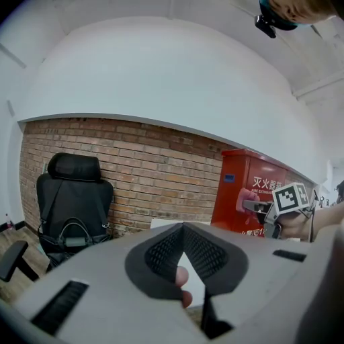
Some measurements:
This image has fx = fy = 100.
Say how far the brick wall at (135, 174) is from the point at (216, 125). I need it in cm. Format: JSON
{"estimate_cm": 66.3}
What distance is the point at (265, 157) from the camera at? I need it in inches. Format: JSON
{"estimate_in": 13.1}
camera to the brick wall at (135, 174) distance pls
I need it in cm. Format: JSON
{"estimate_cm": 73.3}
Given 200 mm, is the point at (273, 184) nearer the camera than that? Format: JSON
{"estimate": false}
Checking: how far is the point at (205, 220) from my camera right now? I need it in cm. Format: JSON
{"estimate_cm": 80.4}
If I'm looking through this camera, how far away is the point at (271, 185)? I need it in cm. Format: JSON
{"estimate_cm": 34.8}
